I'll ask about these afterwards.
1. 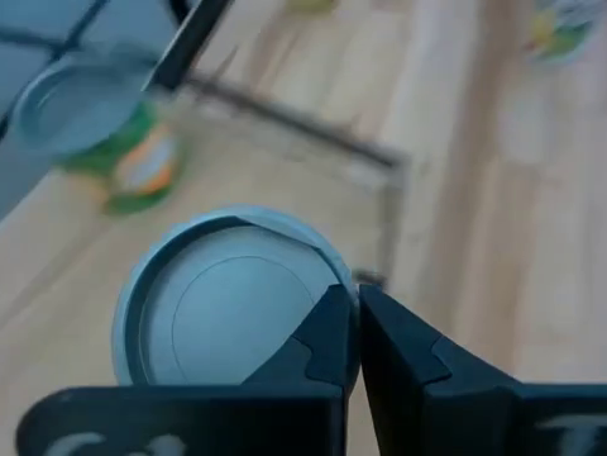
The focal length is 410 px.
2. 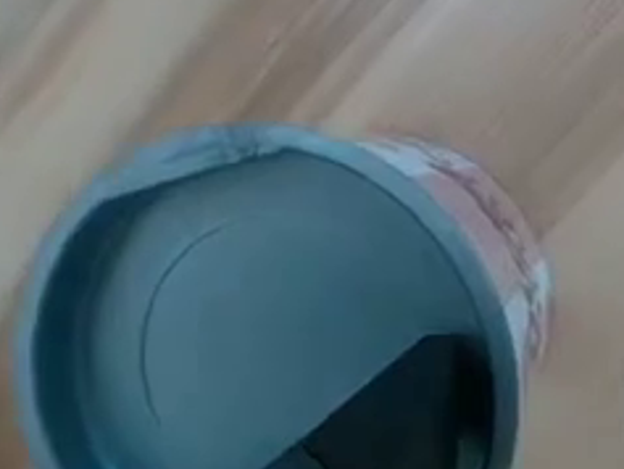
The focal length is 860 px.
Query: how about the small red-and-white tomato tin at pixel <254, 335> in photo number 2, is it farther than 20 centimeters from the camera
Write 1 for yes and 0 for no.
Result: 0
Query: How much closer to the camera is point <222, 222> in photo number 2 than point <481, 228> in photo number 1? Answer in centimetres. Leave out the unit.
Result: 25.0
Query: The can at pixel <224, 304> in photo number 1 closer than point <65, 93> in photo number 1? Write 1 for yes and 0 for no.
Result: 1
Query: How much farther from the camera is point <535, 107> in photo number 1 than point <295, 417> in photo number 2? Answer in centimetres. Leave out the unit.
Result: 29.7
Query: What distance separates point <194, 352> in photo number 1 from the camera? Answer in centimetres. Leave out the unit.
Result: 10.6
